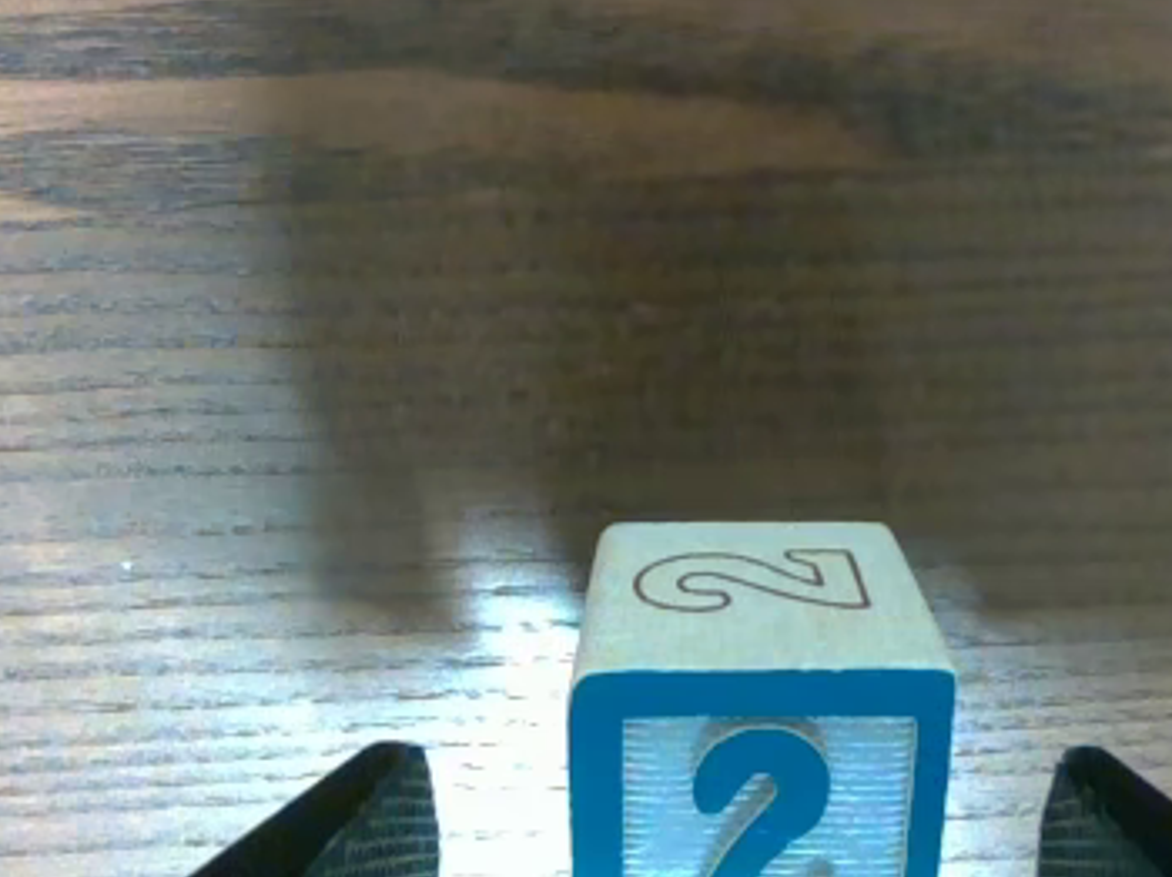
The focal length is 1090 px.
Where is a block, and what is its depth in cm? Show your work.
Position in the image: (761, 684)
Edges: (570, 753), (949, 753)
Span in pixels = 949 − 570 = 379 px
Physical span ≈ 2.9 cm
Distance from the camera = focal length × physical span / span in pixels = 1090 × 2.9 / 379 = 8.3 cm
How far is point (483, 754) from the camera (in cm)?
11.8
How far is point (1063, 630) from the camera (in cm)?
11.7
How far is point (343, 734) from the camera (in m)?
0.117
